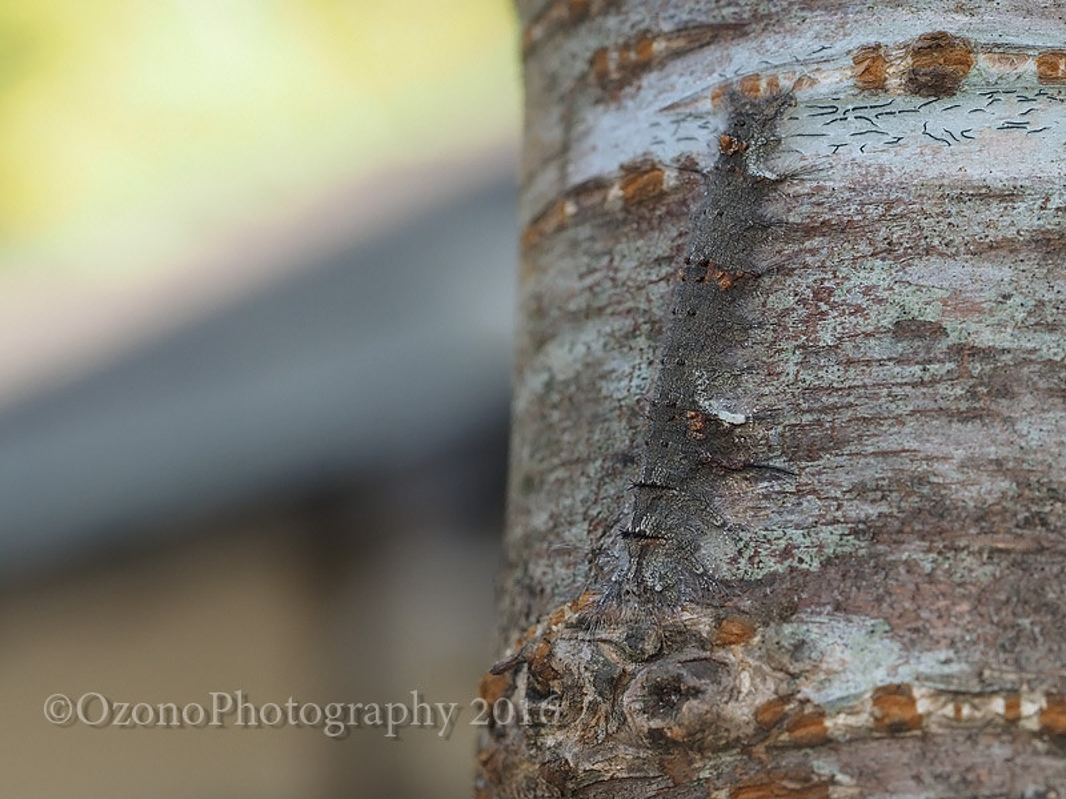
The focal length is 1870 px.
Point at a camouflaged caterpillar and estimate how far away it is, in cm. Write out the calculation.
Position in the image: (678, 421)
Edges: (634, 629), (778, 93)
Size in pixels = √((778 - 634)² + (629 - 93)²) = 555 px
True size ≈ 5.8 cm
Distance = focal length · true size / size in pixels = 1870 · 5.8 / 555 = 19.5 cm
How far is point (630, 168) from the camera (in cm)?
21.5
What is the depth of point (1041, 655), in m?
0.176
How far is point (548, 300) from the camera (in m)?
0.225
